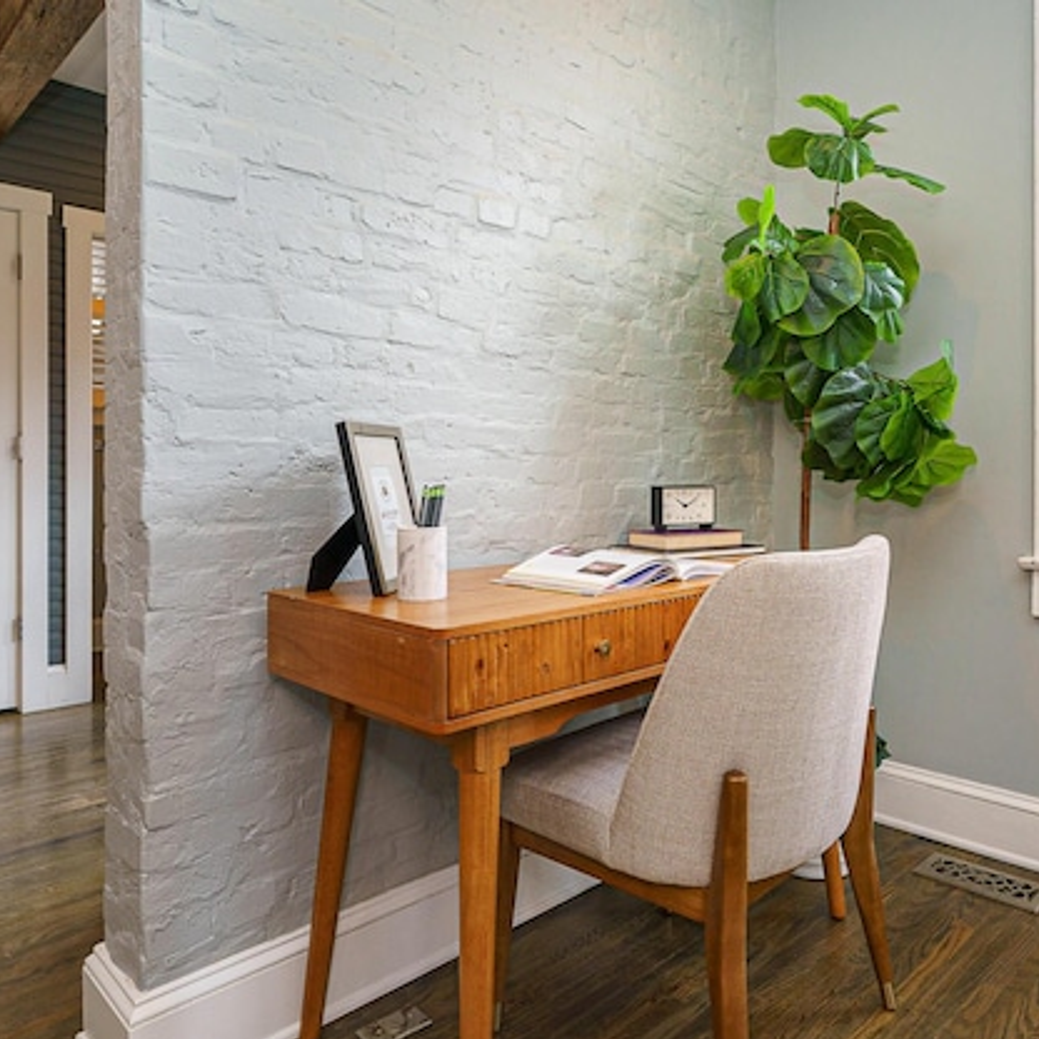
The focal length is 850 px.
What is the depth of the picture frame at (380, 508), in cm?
145.0
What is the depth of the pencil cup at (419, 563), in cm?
137.0
